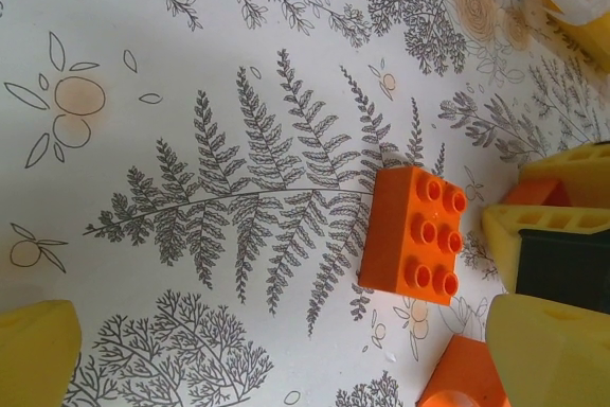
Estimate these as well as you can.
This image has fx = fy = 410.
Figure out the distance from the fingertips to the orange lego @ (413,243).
7.8 cm
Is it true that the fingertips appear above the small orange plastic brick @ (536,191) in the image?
nope
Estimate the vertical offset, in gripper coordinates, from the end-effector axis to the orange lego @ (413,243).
2.1 cm down
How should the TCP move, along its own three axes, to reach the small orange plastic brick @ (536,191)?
13.6 cm right, 3.5 cm down and 11.9 cm forward
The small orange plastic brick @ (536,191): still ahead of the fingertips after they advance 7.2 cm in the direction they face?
yep
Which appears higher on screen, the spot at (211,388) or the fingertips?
the fingertips
